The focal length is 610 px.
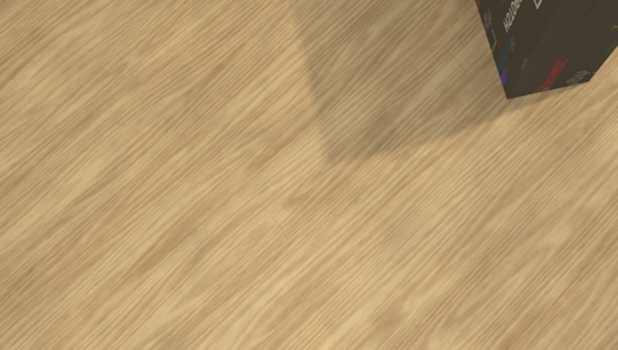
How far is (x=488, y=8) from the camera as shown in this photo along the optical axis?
44.9 cm

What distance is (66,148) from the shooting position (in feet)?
1.55

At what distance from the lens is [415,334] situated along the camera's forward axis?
1.343ft

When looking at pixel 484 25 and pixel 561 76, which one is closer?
pixel 561 76

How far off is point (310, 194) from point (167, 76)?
152 mm

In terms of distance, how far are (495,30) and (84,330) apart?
0.36m

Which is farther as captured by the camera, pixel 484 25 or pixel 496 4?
pixel 484 25

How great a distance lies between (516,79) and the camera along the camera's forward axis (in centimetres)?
42.2

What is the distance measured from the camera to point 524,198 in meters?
0.43

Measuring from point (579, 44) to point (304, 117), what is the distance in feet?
0.64

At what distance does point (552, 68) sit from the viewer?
1.356ft

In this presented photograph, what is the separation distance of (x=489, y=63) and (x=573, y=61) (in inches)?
2.66

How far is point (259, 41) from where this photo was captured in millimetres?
485

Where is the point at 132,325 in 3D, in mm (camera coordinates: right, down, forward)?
(-124, 106, 428)

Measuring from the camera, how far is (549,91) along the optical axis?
45.1 cm

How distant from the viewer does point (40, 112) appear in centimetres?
48.4

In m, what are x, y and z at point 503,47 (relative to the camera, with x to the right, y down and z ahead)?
(0.139, -0.091, 0.433)

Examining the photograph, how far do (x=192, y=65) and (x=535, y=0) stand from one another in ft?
0.85

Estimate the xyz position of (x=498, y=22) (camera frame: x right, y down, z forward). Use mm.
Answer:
(135, -109, 434)

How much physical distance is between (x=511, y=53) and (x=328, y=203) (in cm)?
16.5
